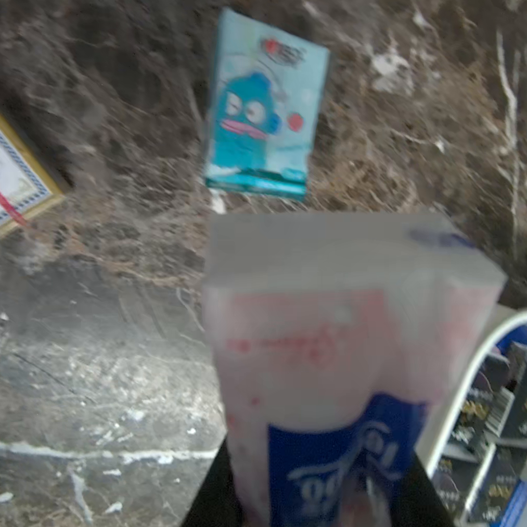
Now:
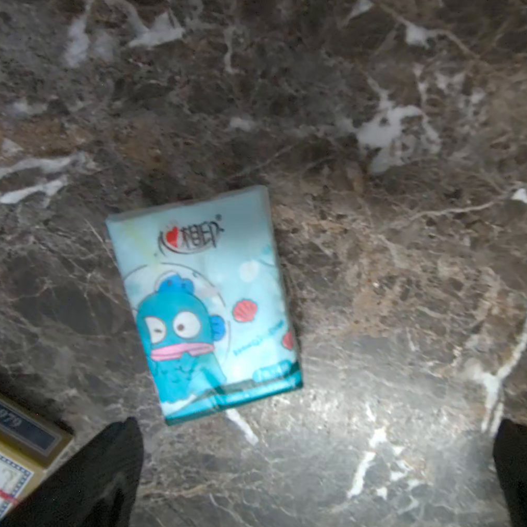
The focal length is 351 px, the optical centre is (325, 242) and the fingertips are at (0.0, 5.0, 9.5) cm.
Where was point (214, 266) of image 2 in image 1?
[288, 81]
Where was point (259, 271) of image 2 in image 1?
[312, 100]
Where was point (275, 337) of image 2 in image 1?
[304, 152]
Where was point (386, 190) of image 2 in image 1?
[376, 103]
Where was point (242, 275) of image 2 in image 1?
[302, 96]
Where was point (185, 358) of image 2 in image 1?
[244, 136]
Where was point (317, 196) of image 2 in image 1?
[338, 85]
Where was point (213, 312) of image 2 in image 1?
[276, 112]
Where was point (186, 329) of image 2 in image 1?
[253, 115]
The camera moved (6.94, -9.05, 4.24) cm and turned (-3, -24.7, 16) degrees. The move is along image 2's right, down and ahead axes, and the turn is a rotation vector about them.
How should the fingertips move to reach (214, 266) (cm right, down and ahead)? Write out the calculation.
Match in image 1: (288, 81)
Lens distortion: small
Corrected for the turn = (288, 81) rotated by (3, 24.7, -16) degrees = (393, 50)
Shift in y = 50 - 266 = -216 px
Pixels from centre = 50 - 242 = -192 px
Depth = (focal length * move down - pixels from centre * move ahead) / shift = (351 * (-9.05) - (-192) * 4.24) / (-216) = (-3176.55 - (-814.08)) / (-216) = -2362.47 / (-216) = 10.9 cm
Right of the camera = (x - centre x) * depth / focal length = (214 - 325) * 10.9 / 351 = -3.4 cm
Down from the camera = (y - centre y) * depth / focal length = (266 - 242) * 10.9 / 351 = 0.7 cm
From the fingertips = (right, down, depth) - fingertips = (-3.4, 0.7, 10.9) - (0.0, 5.0, 9.5) = (-3.4, -4.3, 1.4) cm
Between the fingers? no
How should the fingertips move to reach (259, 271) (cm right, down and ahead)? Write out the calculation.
Match in image 1: (312, 100)
Lens distortion: small
Corrected for the turn = (312, 100) rotated by (3, 24.7, -16) degrees = (424, 57)
Shift in y = 57 - 271 = -214 px
Pixels from centre = 57 - 242 = -185 px
Depth = (focal length * move down - pixels from centre * move ahead) / shift = (351 * (-9.05) - (-185) * 4.24) / (-214) = (-3176.55 - (-784.4)) / (-214) = -2392.15 / (-214) = 11.2 cm
Right of the camera = (x - centre x) * depth / focal length = (259 - 325) * 11.2 / 351 = -2.1 cm
Down from the camera = (y - centre y) * depth / focal length = (271 - 242) * 11.2 / 351 = 0.9 cm
From the fingertips = (right, down, depth) - fingertips = (-2.1, 0.9, 11.2) - (0.0, 5.0, 9.5) = (-2.1, -4.1, 1.7) cm
Between the fingers? no
